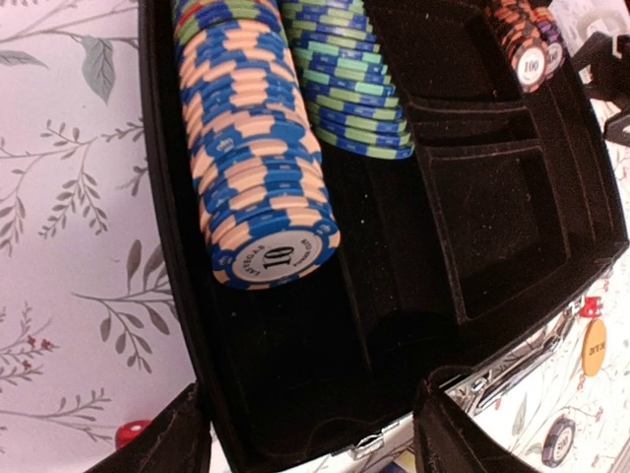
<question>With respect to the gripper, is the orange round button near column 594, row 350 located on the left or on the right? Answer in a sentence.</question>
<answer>In the photo, the orange round button near column 594, row 350 is found to the right of the gripper.</answer>
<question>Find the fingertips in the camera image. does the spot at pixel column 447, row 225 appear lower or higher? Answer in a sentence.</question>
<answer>The spot at pixel column 447, row 225 is higher in the camera image.</answer>
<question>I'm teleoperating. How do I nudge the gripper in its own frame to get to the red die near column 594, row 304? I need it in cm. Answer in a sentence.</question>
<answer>In the end effector's frame, the offset from the fingertips to the red die near column 594, row 304 is 20.7 centimetres to the right, 4.0 centimetres down and 8.1 centimetres forward.</answer>
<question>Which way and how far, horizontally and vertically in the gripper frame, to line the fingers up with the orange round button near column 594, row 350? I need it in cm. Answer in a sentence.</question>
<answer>Aligning the claw with the orange round button near column 594, row 350 in the tool frame takes 22.8 centimetres to the right and 8.3 centimetres down.</answer>
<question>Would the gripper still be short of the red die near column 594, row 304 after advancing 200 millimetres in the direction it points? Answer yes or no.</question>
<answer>No.</answer>
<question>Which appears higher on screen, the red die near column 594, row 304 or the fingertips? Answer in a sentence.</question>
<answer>The red die near column 594, row 304 is higher in the image.</answer>
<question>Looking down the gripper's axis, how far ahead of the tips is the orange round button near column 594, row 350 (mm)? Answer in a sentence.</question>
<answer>In the gripper's forward direction, the gap from the tips to the orange round button near column 594, row 350 measures 72 millimetres.</answer>
